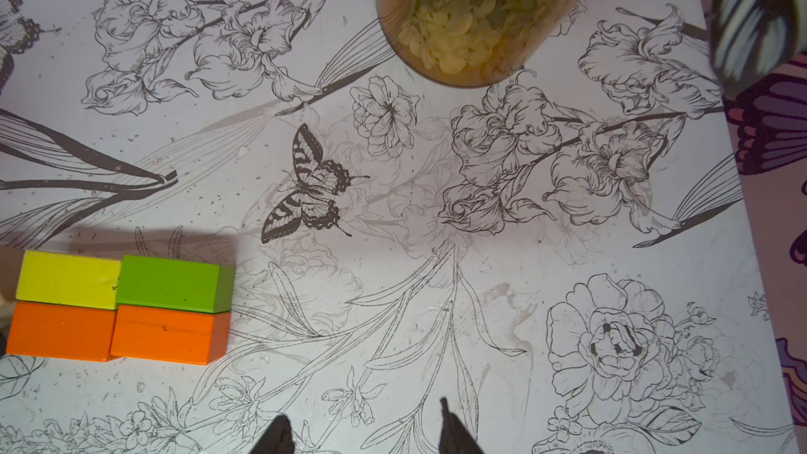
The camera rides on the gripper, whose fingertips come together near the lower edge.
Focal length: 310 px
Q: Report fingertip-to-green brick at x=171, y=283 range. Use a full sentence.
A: The gap between the jaw tips and the green brick at x=171, y=283 is about 165 millimetres.
